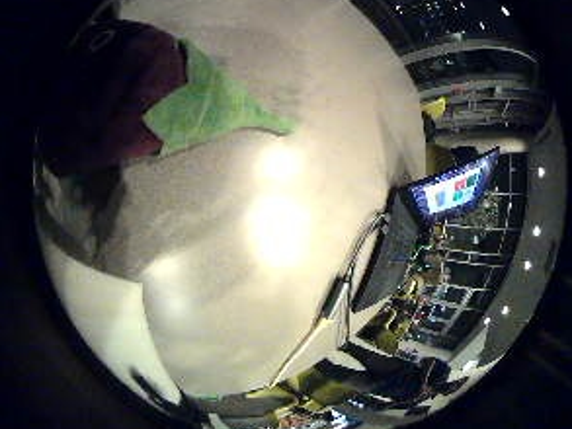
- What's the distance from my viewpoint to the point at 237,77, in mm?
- 84 mm
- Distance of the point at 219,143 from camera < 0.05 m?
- no
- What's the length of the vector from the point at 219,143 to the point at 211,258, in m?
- 0.088 m
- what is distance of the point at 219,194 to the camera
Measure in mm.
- 103 mm
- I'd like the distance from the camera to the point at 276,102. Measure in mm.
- 106 mm
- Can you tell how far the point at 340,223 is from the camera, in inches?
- 7.1 in
